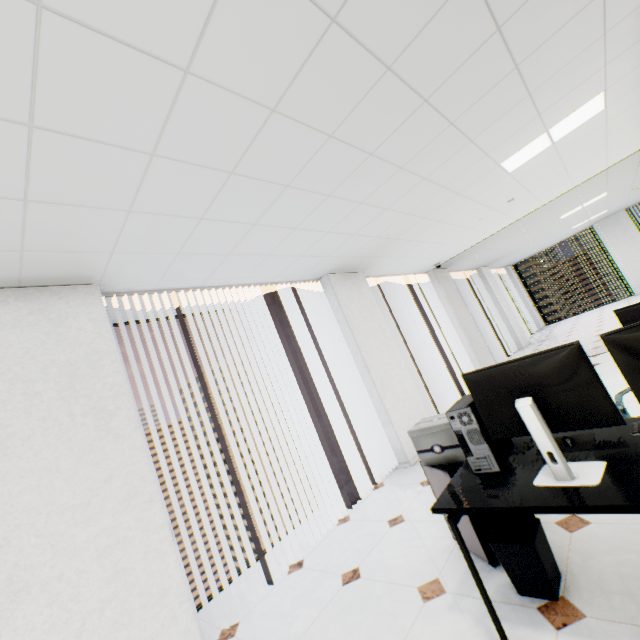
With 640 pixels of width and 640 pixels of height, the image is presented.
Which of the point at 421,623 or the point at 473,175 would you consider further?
the point at 473,175

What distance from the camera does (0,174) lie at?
153cm

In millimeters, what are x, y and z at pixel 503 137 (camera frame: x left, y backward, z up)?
(-1788, -3117, 1778)

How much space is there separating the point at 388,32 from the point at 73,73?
146 cm

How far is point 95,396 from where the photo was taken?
239 centimetres

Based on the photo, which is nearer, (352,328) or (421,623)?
(421,623)

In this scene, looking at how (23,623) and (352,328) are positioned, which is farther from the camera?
(352,328)

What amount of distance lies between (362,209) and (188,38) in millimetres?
2282

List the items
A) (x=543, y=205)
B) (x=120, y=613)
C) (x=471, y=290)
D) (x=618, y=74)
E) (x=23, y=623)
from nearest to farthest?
(x=23, y=623), (x=120, y=613), (x=618, y=74), (x=543, y=205), (x=471, y=290)

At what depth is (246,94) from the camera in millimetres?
1639

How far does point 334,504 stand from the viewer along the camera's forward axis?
4199 mm

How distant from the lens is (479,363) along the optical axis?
24.5 ft

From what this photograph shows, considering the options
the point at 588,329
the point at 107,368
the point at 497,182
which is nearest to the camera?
the point at 107,368

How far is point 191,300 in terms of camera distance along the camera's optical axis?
383 cm

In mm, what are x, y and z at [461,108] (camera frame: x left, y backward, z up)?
(-1078, -2438, 1611)

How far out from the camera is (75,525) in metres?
2.05

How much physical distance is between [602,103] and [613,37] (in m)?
1.16

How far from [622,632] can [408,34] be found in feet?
9.95

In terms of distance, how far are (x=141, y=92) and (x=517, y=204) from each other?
593 cm

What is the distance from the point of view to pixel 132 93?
55.9 inches

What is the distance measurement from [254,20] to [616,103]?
412cm

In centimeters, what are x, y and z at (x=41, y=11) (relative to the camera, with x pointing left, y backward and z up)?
(93, -107, 103)

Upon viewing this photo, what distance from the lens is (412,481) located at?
3898 mm
